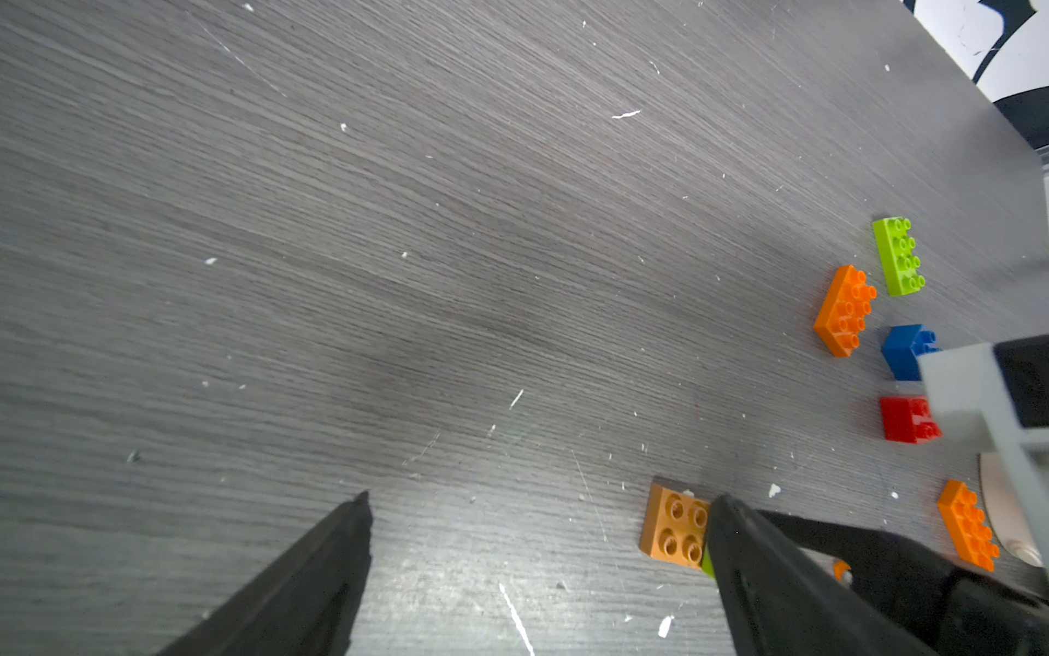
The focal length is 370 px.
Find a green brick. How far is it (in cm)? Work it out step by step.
Position in the image: (905, 281)
Opposite edges: (890, 218), (909, 293)
Apparent span = sqrt((909 - 890)**2 + (293 - 218)**2) = 77 px
True span ~ 6.3 cm
Distance from the camera = focal length * true span / apparent span = 370 * 6.3 / 77 = 30.3 cm
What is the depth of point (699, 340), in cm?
22.7
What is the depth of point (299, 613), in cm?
7.5
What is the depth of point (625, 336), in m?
0.206
